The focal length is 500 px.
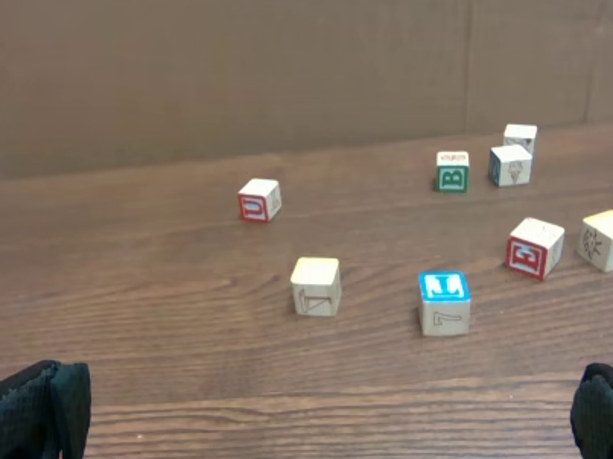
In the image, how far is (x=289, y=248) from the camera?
43.2 cm

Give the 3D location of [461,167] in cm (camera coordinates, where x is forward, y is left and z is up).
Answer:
(46.6, -14.7, 5.9)

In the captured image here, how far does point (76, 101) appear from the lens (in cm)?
61.3

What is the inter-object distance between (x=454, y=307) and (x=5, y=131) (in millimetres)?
614

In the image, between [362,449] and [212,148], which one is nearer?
[362,449]

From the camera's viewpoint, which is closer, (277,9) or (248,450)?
(248,450)

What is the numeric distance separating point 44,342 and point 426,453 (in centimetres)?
27.8

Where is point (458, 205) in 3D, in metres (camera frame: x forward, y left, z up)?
(0.459, -0.142, 0.022)

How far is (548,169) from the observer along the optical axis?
0.499 meters

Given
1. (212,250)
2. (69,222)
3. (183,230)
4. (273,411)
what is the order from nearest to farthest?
(273,411) < (212,250) < (183,230) < (69,222)

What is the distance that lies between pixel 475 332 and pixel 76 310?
0.982 ft

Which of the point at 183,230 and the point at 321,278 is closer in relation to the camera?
the point at 321,278

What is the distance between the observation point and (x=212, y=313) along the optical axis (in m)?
0.371

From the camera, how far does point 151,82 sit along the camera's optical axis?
0.595 metres

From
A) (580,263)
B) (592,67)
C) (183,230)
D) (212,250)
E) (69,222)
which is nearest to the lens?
(580,263)

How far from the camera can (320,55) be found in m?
0.564

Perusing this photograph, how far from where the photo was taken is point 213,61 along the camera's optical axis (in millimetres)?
576

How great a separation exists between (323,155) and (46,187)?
1.124ft

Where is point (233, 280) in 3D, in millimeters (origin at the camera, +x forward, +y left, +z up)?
(403, 59, -41)

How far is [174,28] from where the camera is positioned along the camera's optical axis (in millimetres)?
558

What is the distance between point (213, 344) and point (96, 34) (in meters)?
0.419

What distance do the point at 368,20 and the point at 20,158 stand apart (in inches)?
19.26

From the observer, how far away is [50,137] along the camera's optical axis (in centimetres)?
64.2
